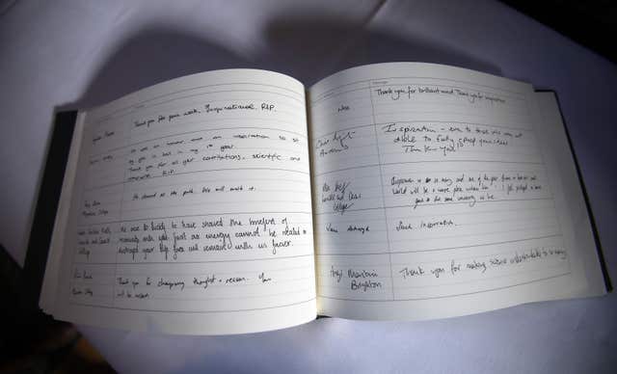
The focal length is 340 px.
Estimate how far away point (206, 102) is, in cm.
30.8
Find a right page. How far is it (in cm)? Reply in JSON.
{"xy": [442, 196], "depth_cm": 29.3}
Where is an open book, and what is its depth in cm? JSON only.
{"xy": [317, 201], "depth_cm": 31.2}
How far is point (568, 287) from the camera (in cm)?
31.0
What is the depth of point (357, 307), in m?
0.282
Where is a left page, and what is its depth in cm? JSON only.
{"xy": [188, 210], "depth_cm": 29.0}
